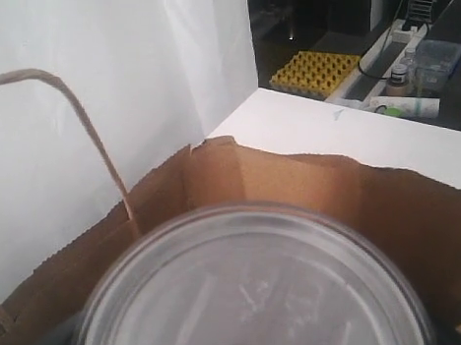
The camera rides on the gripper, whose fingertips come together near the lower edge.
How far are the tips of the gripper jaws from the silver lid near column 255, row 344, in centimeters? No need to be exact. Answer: 3 centimeters
